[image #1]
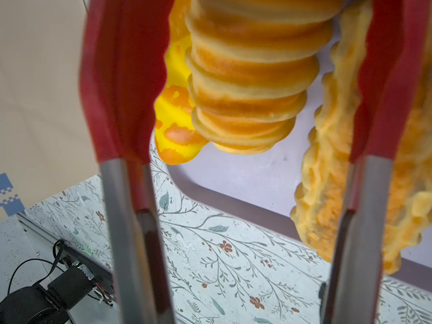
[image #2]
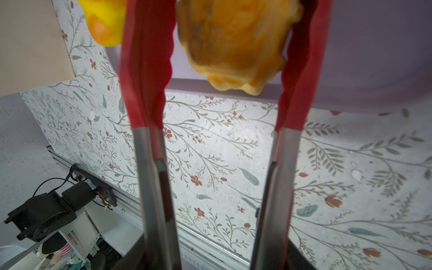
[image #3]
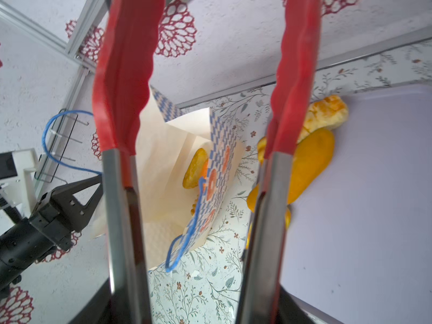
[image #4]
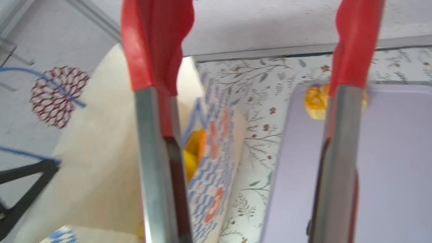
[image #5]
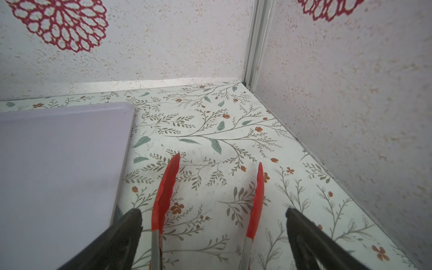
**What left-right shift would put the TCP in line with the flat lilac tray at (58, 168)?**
21.6cm left

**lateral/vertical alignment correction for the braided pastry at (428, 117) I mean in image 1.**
7.3cm right and 5.8cm up

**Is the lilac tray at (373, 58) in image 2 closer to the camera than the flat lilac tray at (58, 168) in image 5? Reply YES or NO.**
YES

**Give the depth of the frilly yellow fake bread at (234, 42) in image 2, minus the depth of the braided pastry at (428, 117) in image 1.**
-2.2cm

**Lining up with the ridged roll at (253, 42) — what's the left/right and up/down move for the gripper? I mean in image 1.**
0.5cm right and 8.3cm up

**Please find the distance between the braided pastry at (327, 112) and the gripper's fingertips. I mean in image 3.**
38.4cm

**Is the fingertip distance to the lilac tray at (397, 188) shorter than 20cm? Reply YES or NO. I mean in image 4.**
NO

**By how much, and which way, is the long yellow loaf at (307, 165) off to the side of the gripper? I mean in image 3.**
21.4cm right

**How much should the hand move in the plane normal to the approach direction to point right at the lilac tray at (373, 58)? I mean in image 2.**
9.1cm right and 8.4cm up

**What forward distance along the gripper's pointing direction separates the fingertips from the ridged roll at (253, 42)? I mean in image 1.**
4.4cm

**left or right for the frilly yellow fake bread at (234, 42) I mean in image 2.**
right

